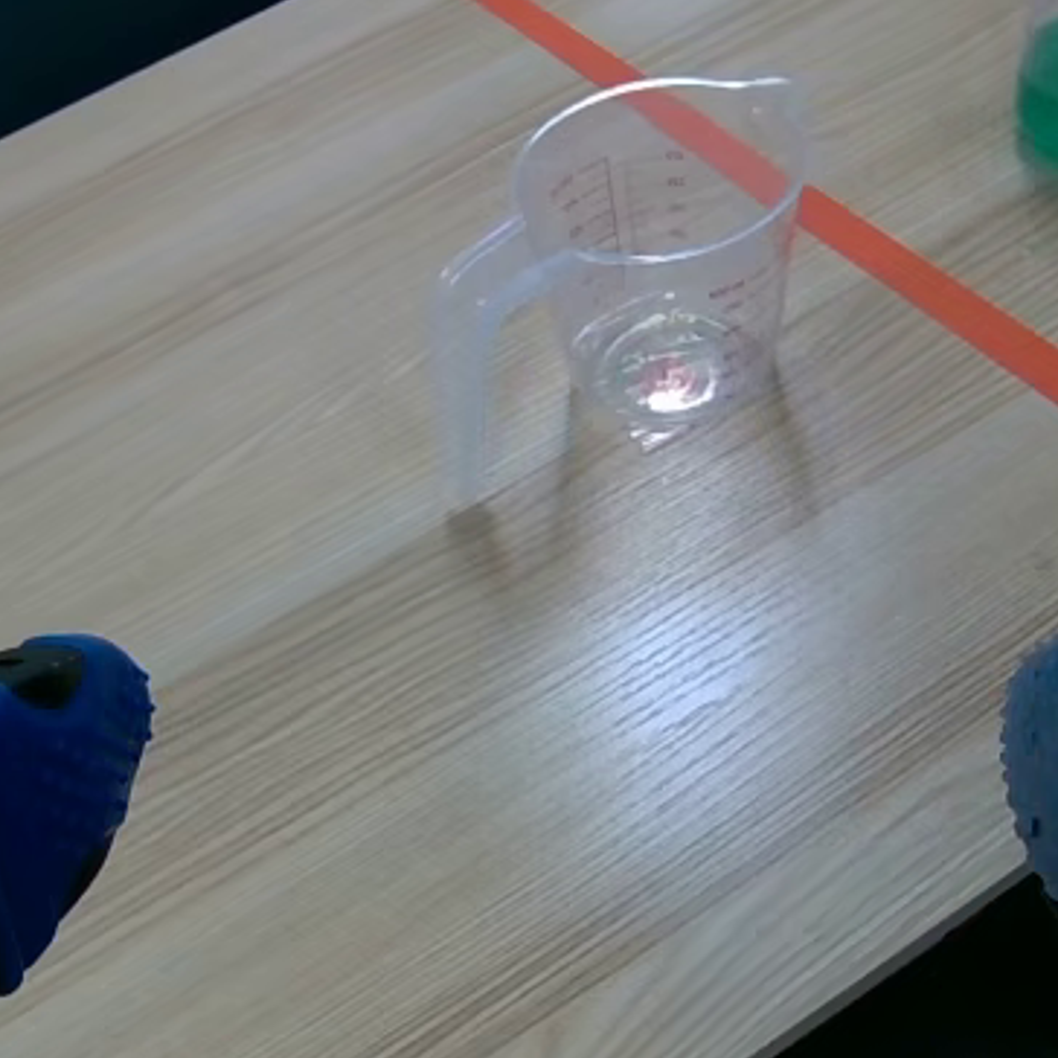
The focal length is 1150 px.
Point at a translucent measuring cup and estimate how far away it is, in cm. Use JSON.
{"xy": [655, 260], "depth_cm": 32.5}
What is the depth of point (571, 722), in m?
0.340
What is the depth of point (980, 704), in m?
0.318
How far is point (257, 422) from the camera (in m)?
0.442
